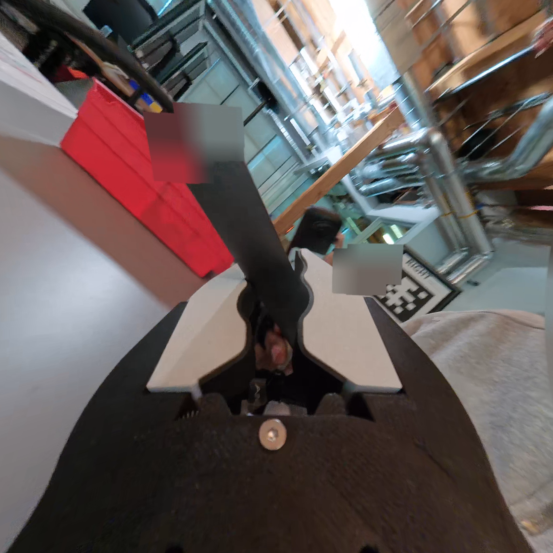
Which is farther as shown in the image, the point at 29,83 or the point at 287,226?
the point at 287,226

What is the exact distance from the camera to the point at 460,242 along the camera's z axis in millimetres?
2833

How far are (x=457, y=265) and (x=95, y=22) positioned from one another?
7165mm

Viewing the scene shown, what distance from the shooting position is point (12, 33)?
8.945ft

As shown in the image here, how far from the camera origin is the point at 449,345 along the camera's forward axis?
1.069ft

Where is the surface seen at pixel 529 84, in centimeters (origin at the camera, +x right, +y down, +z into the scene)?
(230.0, -174.5, 210.9)

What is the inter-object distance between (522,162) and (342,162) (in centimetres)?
156.8

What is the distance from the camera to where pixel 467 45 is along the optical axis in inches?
89.28

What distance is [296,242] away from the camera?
271 millimetres

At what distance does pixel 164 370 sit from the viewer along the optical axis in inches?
2.64

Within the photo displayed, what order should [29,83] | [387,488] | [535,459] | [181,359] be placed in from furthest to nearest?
1. [29,83]
2. [535,459]
3. [181,359]
4. [387,488]

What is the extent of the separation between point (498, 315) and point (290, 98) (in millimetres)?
5505

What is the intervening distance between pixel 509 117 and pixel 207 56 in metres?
3.05

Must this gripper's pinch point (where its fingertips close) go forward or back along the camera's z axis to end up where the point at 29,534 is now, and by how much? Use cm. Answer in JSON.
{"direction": "back", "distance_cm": 10.3}

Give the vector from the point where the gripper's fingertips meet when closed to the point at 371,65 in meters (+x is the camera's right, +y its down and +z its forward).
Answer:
(0.913, -2.026, 2.092)

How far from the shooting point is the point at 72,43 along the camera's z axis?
1863mm

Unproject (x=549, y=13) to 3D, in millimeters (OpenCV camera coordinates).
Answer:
(1581, -1518, 1342)

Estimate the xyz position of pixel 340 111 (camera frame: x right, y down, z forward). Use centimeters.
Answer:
(103.4, -267.0, 374.3)

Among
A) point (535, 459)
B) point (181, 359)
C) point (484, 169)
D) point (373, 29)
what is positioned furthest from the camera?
point (484, 169)

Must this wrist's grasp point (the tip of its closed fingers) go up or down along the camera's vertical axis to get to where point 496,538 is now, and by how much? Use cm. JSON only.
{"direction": "down", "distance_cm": 5.5}

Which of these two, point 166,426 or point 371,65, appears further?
point 371,65

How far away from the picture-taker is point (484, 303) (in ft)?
8.04

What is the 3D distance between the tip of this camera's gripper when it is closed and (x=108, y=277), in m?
0.17

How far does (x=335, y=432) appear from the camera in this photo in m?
0.05

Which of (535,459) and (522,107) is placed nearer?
(535,459)

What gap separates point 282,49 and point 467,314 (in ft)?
16.67

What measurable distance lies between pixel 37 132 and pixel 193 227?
225 mm
